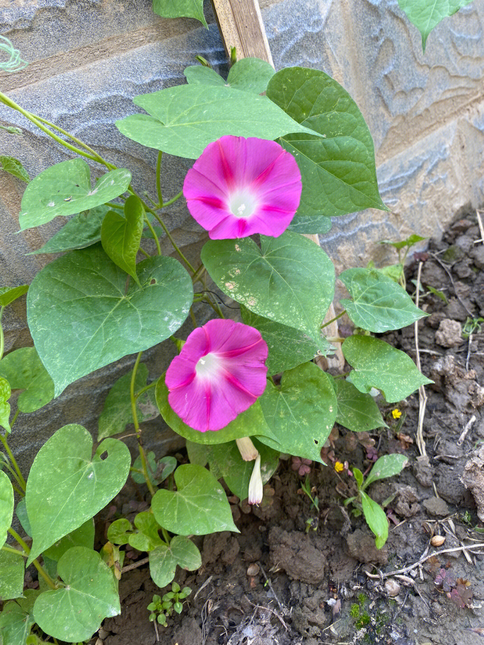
Distance of the dry stick at 421,387 from the lens?
The camera is 470mm from the dry stick at 421,387.

Give the depth of the green vine stem at 137,425 relative to the camera.
361mm from the camera.

Order the spot at 227,172 and the white flower bud at 256,483 by distance to the camera: which is closest?
the spot at 227,172

Compare the spot at 481,412 with the pink morning glory flower at 244,188: which one is closer to the camera?
Should be the pink morning glory flower at 244,188.

Say how far the green vine stem at 137,425 is from the white flower bud at 256,483.
Close to 78mm.

I want to know how far the spot at 309,266 is from the camera.
About 330mm from the camera.

